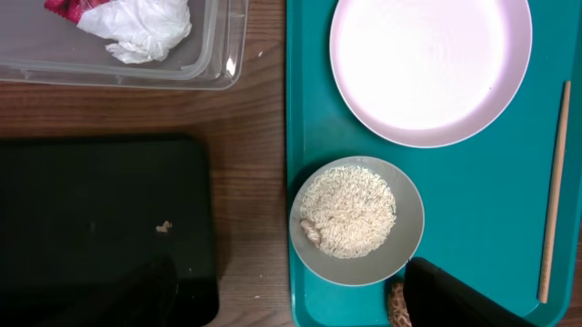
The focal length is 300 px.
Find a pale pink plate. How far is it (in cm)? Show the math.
Location: (431, 55)
Endpoints: (334, 73), (525, 73)
Size in the image = 525 - 334 = 191 px
Physical size ≈ 17.8 cm
Distance from the camera = focal length × physical size / size in the image = 300 × 17.8 / 191 = 28.0 cm
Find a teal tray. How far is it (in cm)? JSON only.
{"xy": [479, 177], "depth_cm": 30.8}
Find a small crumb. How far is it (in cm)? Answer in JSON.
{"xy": [162, 228], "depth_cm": 29.9}
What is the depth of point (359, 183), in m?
0.292
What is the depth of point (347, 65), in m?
0.281
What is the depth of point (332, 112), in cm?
29.2
